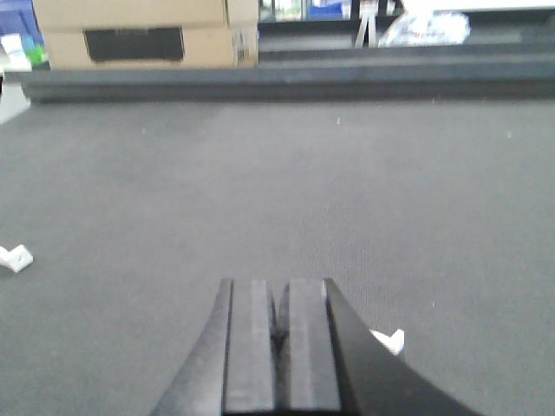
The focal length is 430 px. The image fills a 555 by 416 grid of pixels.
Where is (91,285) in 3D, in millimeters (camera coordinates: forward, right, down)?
(518, -219, 107)

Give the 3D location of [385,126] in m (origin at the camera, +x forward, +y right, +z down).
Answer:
(0.814, 0.209, -0.133)

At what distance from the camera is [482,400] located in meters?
0.360

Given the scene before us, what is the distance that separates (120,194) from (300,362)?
656mm

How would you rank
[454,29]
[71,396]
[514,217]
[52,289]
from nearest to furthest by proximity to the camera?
[71,396] < [52,289] < [514,217] < [454,29]

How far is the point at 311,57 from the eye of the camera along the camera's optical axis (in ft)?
3.763

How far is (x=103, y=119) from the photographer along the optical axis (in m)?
0.954

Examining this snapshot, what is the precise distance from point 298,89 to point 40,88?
0.638 m

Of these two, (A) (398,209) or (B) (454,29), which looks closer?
(A) (398,209)

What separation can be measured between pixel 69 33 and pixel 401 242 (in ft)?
2.929

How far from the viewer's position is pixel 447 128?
2.558ft

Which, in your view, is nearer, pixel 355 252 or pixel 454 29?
pixel 355 252

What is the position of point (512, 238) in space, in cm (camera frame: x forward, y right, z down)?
(52.1, 28.7, 5.2)

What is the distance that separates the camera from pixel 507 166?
0.657 m

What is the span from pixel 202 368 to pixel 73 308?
46.8cm

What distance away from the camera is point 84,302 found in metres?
0.495

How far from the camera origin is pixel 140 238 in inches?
23.13

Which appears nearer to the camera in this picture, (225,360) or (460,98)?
(225,360)

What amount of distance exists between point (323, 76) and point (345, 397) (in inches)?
35.24

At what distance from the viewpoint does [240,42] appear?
3.305ft

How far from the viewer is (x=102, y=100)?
1.047 metres

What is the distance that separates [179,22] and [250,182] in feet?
1.530

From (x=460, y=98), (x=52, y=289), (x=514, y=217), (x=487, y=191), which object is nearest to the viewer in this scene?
(x=52, y=289)
